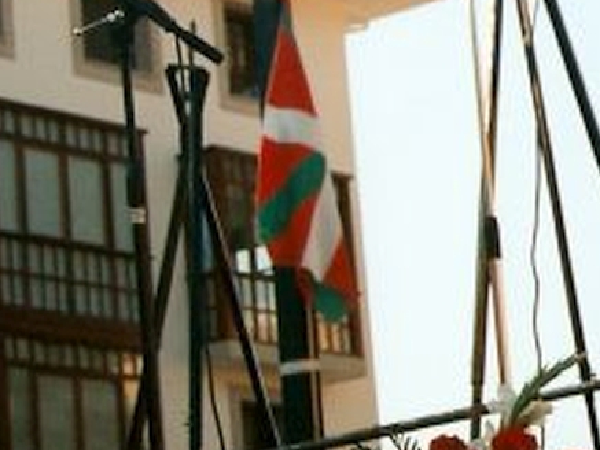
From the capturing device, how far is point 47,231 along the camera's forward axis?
28.3 meters

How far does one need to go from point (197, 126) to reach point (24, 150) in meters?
21.9

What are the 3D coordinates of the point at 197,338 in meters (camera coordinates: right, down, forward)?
(-0.22, 0.24, 6.30)

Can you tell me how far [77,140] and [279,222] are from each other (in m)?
21.7

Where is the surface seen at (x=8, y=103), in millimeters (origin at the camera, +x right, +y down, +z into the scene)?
(-2720, -1134, 27984)

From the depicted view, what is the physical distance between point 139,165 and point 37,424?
71.5 feet

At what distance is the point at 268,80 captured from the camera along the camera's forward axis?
285 inches

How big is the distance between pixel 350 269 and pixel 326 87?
76.7ft

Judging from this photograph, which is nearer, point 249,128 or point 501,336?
point 501,336

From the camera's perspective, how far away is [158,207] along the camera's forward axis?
29126mm

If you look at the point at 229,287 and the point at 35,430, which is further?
the point at 35,430

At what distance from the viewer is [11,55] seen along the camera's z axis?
1129 inches

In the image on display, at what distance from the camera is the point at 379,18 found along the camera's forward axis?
100ft

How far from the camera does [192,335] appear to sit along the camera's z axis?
6335 mm

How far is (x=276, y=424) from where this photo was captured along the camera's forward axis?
252 inches

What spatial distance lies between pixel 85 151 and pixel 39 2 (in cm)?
153

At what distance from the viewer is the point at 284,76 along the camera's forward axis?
7.21m

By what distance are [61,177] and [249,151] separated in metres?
2.50

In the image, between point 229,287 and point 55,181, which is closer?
point 229,287

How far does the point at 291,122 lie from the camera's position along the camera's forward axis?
7.19 m

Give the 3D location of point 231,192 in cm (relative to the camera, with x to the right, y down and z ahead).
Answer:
(-67, -32, 2948)
